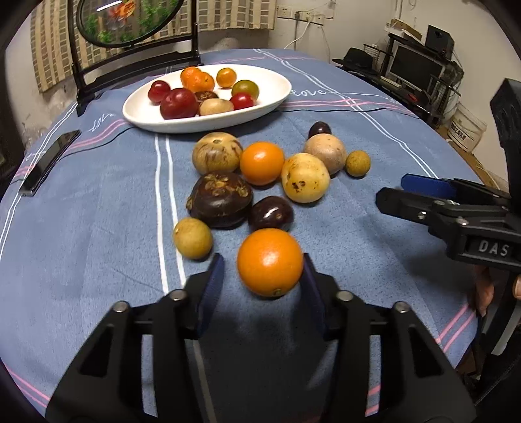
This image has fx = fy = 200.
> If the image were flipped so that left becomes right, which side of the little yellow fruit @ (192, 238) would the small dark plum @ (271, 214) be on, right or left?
Left
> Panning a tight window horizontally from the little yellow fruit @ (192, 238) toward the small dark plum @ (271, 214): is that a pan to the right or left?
Right
